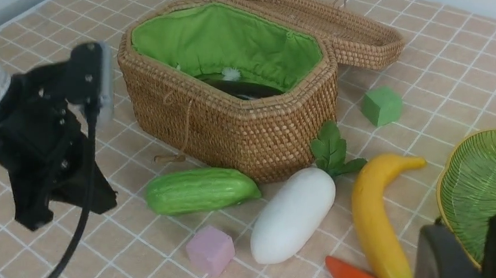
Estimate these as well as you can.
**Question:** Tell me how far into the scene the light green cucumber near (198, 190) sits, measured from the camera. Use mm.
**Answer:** about 589mm

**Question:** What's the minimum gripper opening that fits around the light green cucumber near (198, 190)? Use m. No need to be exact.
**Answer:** about 0.05m

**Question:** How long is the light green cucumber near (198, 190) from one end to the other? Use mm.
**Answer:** about 124mm

